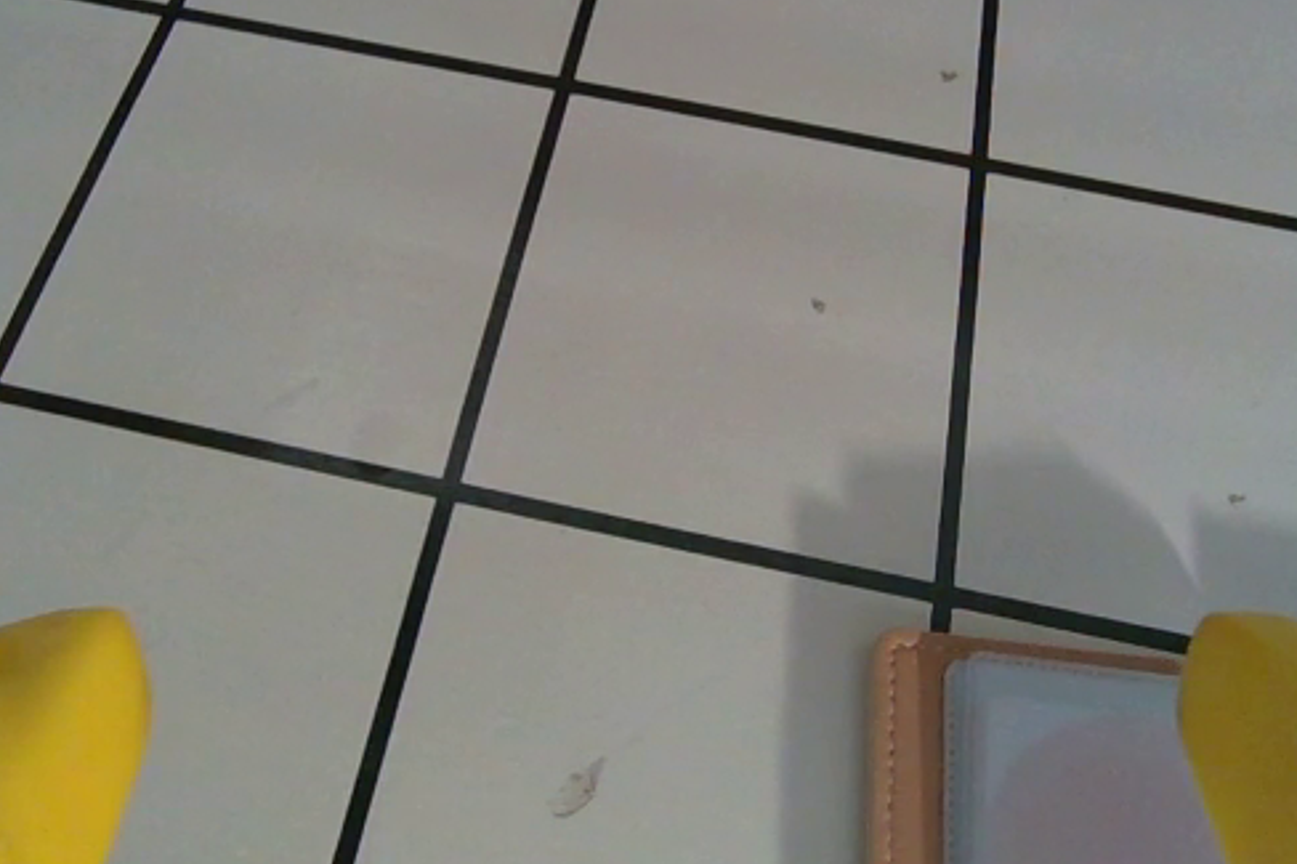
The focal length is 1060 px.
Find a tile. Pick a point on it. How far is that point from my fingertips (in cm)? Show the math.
Where the fingertips would meet: pixel (662, 665), depth ≈ 9.4 cm
Tile: pixel (724, 362), depth ≈ 22.4 cm
Forward = object depth - fingertip depth = 22.4 - 9.4 = 13.0 cm
Right of the fingertips ≈ 1.5 cm
Down from the fingertips ≈ -1.7 cm
Straight-line distance = √(forward² + right² + down²) = √(13.0² + 1.5² + (-1.7)²) = 13.2 cm
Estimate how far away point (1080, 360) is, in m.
0.227
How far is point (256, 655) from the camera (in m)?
0.197
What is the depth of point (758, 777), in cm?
19.1
